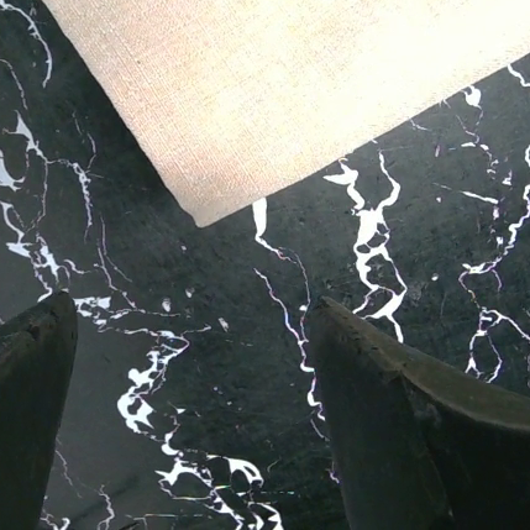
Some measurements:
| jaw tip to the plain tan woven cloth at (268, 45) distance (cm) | 9 |
